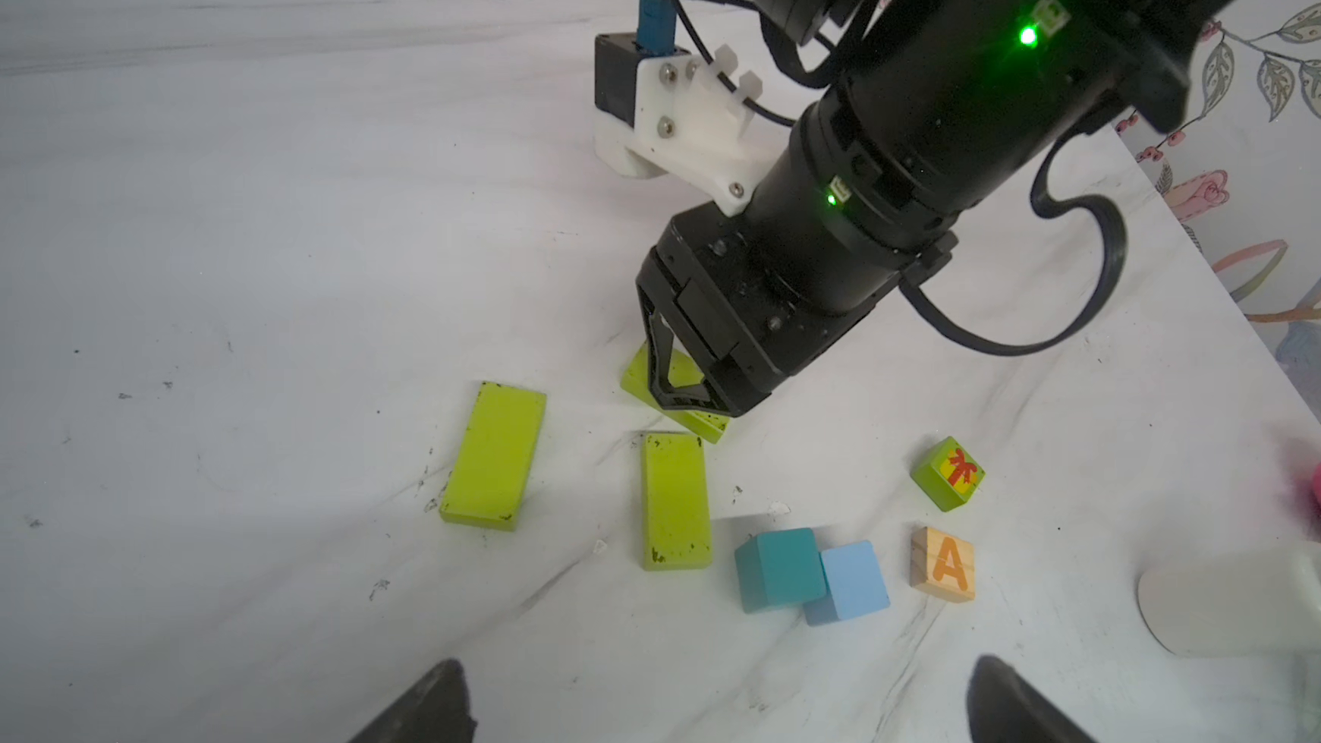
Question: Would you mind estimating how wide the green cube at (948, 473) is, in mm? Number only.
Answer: 34

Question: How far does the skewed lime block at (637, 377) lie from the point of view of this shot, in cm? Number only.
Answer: 26.8

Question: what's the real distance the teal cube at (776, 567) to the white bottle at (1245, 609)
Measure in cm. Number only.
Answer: 26.3

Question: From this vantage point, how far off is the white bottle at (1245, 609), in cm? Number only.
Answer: 27.4

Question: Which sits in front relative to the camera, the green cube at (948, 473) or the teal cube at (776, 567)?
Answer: teal cube

